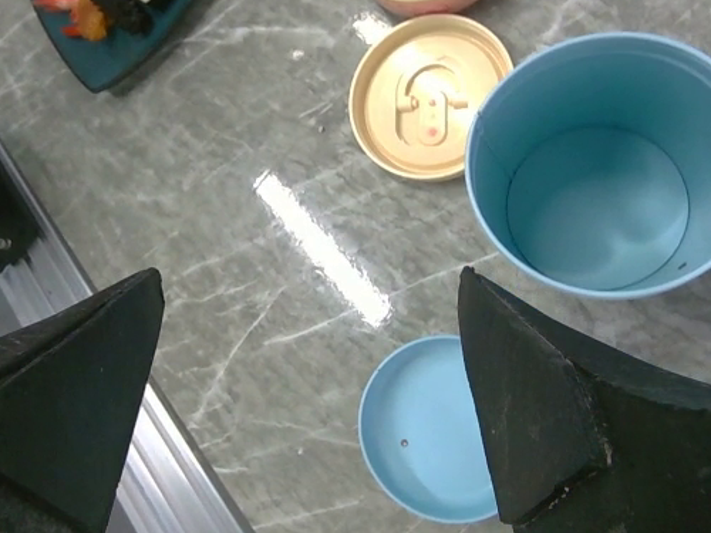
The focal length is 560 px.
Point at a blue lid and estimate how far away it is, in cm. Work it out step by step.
Pixel: (421, 444)
Endpoints: (400, 349), (439, 521)
Size in the image = sqrt((439 - 400)**2 + (521 - 349)**2) = 176 px
True size ~ 10.5 cm
Depth = focal length * true size / size in the image = 560 * 10.5 / 176 = 33.4 cm
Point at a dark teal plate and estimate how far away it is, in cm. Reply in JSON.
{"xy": [98, 64], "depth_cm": 52.5}
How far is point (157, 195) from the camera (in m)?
0.501
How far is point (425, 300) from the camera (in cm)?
39.2
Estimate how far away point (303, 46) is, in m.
0.455
